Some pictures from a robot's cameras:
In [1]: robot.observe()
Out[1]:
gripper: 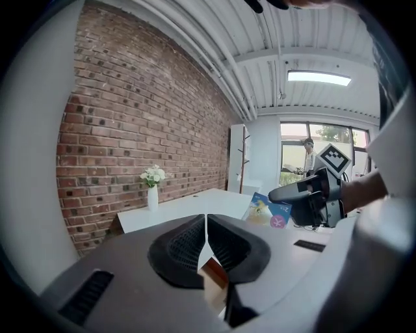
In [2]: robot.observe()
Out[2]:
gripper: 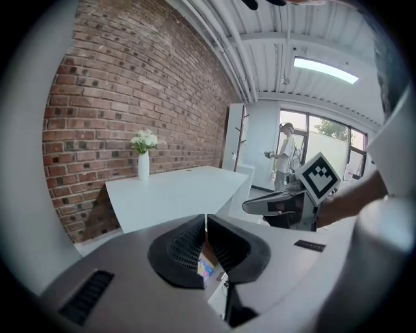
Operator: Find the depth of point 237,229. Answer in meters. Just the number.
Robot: 0.07
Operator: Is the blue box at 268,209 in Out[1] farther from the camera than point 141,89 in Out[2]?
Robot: No.
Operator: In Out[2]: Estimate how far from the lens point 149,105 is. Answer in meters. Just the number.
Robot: 0.60
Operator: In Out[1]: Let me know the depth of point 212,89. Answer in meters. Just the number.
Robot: 1.37
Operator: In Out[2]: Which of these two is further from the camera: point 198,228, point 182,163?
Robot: point 182,163
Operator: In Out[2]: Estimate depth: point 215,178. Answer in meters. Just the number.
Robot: 0.90
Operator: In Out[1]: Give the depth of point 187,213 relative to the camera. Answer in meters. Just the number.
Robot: 0.68
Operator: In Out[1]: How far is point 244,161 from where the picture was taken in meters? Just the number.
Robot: 1.47
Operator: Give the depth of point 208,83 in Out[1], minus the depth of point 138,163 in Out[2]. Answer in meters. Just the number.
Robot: 0.69
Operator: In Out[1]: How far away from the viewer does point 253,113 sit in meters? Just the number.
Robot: 2.30
